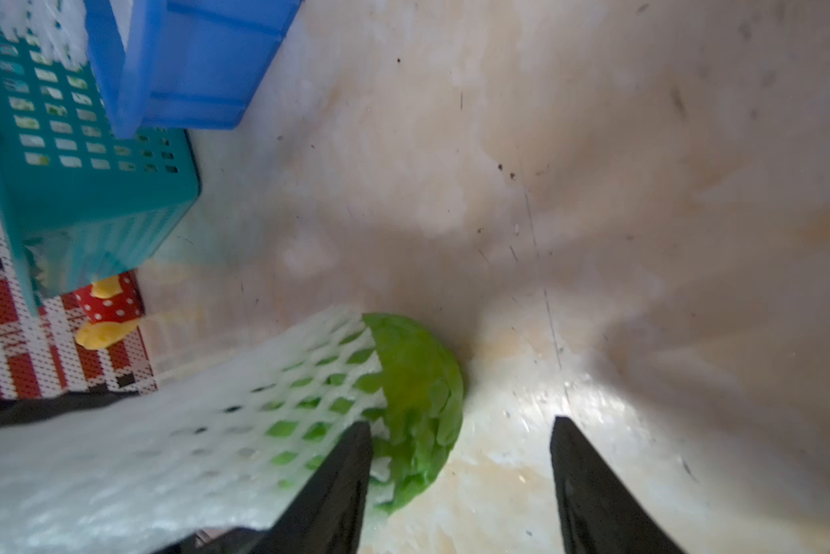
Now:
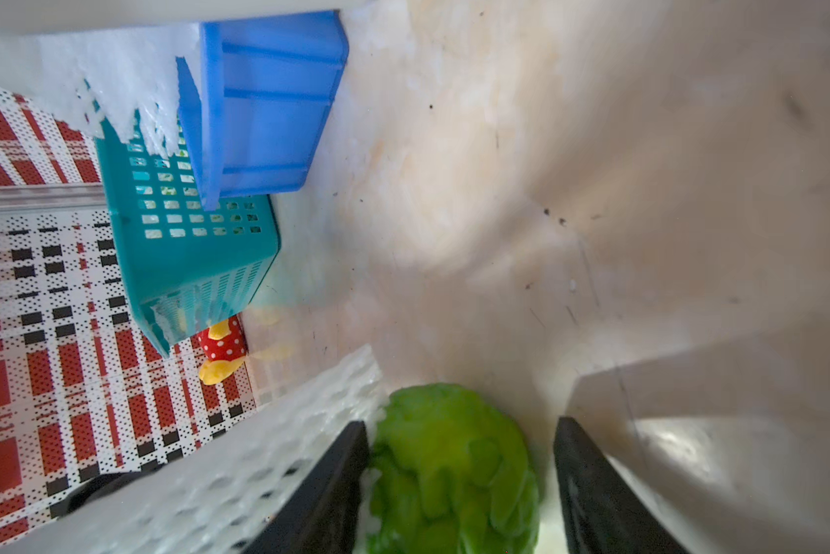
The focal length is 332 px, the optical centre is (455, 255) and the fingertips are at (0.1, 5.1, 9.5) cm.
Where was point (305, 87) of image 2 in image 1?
[256, 16]
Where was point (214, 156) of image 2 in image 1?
[143, 75]
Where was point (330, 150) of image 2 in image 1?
[275, 90]
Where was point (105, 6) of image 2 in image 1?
out of view
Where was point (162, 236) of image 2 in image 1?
[50, 164]
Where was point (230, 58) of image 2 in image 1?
out of view
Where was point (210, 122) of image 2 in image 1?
[143, 34]
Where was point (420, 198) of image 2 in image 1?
[379, 147]
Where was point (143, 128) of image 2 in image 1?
[38, 26]
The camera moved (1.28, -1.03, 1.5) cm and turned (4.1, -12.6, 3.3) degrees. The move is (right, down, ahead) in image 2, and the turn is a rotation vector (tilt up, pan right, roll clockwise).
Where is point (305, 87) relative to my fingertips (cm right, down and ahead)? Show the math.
In image 1: (256, 16)
Lens distortion: small
Corrected for the turn = (256, 16) rotated by (-4.1, 12.6, -3.3) degrees = (340, 79)
Shift in x = 340 - 305 = 35 px
Pixels from centre = 340 - 455 = -115 px
Depth = (focal length × move right - pixels from centre × move ahead) / shift = (332 × 1.28 - (-115) × 1.5) / 35 = (424.96 - (-172.5)) / 35 = 597.46 / 35 = 17.1 cm
Right of the camera ≈ -7.8 cm
Down from the camera ≈ -8.1 cm
Offset = (right, down, depth) - fingertips = (-7.8, -8.1, 17.1) - (0.1, 5.1, 9.5) = (-7.9, -13.2, 7.6) cm
Between the fingers? no
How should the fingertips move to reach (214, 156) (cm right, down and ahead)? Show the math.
In image 1: (143, 75)
Lens distortion: small
Corrected for the turn = (143, 75) rotated by (-4.1, 12.6, -3.3) degrees = (258, 142)
Shift in x = 258 - 214 = 44 px
Pixels from centre = 258 - 455 = -197 px
Depth = (focal length × move right - pixels from centre × move ahead) / shift = (332 × 1.28 - (-197) × 1.5) / 44 = (424.96 - (-295.5)) / 44 = 720.46 / 44 = 16.4 cm
Right of the camera ≈ -12.0 cm
Down from the camera ≈ -4.6 cm
Offset = (right, down, depth) - fingertips = (-12.0, -4.6, 16.4) - (0.1, 5.1, 9.5) = (-12.1, -9.7, 6.9) cm
Between the fingers? no
